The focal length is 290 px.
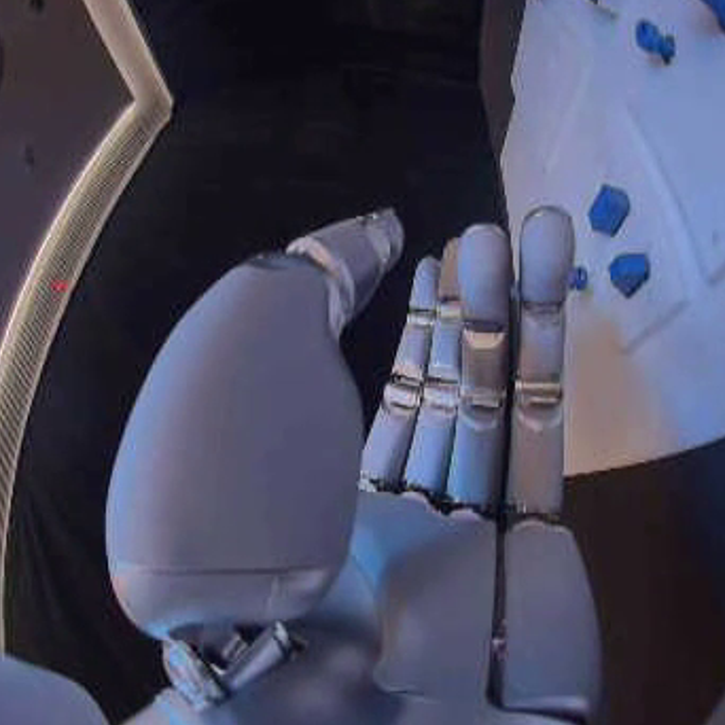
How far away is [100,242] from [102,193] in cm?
19.3

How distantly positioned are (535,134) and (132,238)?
1250 millimetres

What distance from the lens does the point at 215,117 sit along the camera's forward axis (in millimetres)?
928

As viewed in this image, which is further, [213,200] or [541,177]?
[213,200]

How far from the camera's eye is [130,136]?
90.9 centimetres

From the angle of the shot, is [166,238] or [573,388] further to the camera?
[166,238]

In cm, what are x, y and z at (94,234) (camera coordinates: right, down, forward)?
(-120.3, -42.7, 87.2)

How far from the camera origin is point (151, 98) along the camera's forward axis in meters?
0.94

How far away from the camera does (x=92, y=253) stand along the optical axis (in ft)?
2.88

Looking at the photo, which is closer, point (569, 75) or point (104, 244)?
point (569, 75)

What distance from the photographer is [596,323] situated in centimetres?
15.5

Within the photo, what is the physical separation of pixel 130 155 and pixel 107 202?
8.77 inches

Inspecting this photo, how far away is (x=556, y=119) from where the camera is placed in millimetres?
190

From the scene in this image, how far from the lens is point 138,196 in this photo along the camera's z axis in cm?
90.1

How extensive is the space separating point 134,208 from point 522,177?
4.390 feet

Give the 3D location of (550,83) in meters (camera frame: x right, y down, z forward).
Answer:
(0.189, -0.208, 0.189)

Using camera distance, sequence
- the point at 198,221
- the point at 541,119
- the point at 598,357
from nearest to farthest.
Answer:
the point at 598,357, the point at 541,119, the point at 198,221

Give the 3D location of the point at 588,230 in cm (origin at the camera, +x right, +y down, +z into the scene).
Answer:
(16.5, -7.0, 16.0)

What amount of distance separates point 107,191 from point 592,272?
5.294 feet

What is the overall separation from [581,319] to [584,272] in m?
0.03

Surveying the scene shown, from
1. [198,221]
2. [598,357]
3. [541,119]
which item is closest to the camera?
[598,357]

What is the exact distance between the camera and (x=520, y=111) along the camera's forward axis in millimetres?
277

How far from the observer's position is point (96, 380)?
0.71 m
